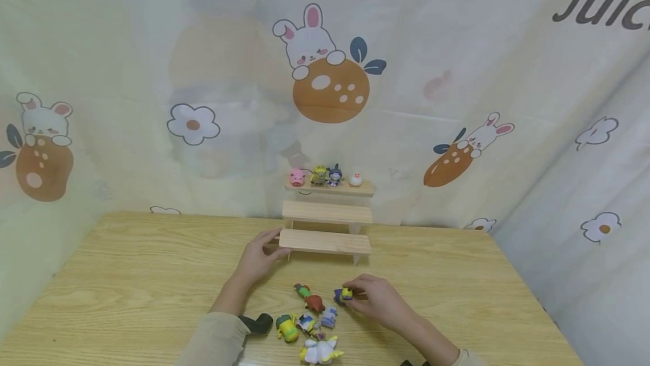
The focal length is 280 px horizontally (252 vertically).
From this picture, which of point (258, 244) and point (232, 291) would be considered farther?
point (258, 244)

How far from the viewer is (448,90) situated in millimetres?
510

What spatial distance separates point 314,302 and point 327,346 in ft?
0.269

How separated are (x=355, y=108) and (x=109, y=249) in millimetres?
606

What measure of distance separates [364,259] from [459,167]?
320mm

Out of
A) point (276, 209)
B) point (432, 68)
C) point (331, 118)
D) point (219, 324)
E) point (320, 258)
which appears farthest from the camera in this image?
point (276, 209)

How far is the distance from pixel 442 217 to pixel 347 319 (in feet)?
1.337

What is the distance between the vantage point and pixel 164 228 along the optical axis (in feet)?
2.106

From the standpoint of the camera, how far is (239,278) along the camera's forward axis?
0.500 m

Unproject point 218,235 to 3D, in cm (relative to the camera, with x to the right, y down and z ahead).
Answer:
(-25.4, 14.1, 64.8)

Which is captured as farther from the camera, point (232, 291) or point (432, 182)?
point (432, 182)

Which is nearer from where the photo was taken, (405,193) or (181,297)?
(181,297)

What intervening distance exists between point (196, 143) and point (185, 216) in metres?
0.271

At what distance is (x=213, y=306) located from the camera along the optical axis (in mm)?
468

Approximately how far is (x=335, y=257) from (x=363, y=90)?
1.297 ft

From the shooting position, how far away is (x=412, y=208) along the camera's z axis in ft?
2.403

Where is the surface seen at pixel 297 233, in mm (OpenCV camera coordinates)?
(-62, 127, 626)

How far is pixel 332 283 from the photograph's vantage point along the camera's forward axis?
582mm

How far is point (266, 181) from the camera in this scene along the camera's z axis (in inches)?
25.18

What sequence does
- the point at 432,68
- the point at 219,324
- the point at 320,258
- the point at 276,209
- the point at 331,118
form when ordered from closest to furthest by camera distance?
the point at 219,324 → the point at 432,68 → the point at 331,118 → the point at 320,258 → the point at 276,209

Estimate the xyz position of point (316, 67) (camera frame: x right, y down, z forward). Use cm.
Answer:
(-1.4, -21.0, 46.7)

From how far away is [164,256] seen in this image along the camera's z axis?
575 mm

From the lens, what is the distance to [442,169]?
65.5cm
